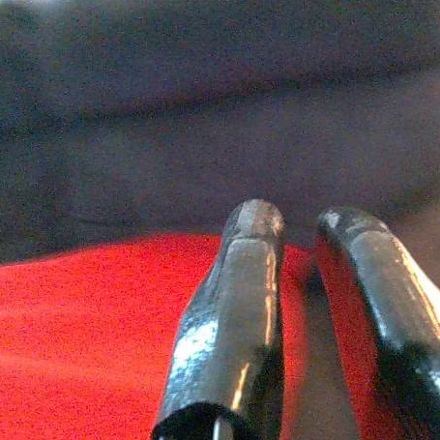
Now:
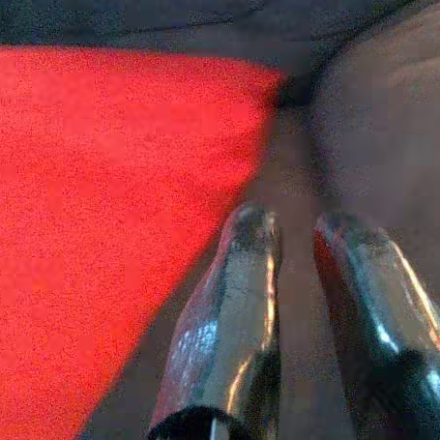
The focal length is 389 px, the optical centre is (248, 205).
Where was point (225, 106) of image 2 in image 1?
hidden
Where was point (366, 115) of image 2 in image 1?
hidden
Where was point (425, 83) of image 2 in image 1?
hidden
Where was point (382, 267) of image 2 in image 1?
on the gripper
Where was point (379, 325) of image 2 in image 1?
on the gripper
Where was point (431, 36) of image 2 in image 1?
[427, 243]
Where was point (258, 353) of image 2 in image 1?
on the gripper
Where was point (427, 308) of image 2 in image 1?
on the gripper
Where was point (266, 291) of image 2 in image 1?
on the gripper
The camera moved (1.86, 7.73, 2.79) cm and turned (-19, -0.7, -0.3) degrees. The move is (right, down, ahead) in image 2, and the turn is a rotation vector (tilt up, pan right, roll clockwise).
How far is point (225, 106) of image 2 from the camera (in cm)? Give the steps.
Match in image 1: hidden, so can't triangulate
Depth ≈ 43.1 cm
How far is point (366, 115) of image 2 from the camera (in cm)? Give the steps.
Match in image 1: hidden, so can't triangulate
Depth ≈ 40.5 cm
